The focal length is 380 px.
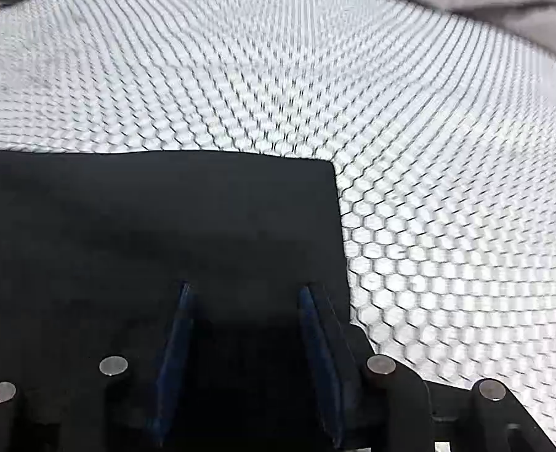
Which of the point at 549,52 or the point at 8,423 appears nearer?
the point at 8,423

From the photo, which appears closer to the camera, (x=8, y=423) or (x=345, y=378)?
(x=8, y=423)

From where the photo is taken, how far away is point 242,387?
0.391 feet

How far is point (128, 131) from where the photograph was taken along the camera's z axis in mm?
195

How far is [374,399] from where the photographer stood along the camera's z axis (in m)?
0.07

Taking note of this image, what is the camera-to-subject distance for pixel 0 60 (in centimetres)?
23.9

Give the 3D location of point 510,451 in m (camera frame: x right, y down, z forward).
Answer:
(0.046, 0.044, 0.054)

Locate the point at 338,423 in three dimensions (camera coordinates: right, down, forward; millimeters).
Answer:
(13, 40, 70)

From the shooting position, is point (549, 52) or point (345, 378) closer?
point (345, 378)

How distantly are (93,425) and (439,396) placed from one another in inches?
2.81

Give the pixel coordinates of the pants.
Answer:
[105, 221]

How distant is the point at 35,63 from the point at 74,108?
0.284 ft

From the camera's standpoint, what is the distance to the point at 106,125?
0.20 m

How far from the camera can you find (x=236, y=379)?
0.393 feet

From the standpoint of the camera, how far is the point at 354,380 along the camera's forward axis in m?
0.08

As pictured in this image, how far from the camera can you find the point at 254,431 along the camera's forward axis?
113 millimetres

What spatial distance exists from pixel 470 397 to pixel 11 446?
9.5 cm

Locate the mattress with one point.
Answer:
(475, 209)

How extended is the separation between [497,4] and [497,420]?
36.8cm
